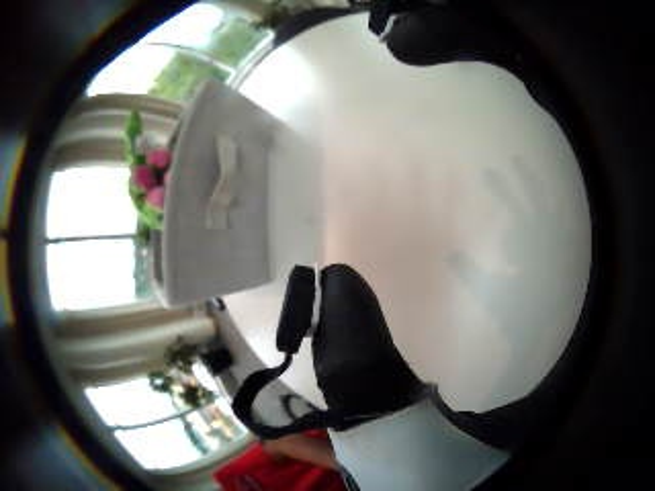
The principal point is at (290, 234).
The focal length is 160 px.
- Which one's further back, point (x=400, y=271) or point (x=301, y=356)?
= point (x=301, y=356)
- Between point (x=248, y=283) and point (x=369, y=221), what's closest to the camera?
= point (x=369, y=221)
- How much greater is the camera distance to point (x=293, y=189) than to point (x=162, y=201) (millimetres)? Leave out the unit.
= 67
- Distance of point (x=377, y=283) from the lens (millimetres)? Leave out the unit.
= 151
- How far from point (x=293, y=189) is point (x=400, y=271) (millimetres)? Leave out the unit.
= 172
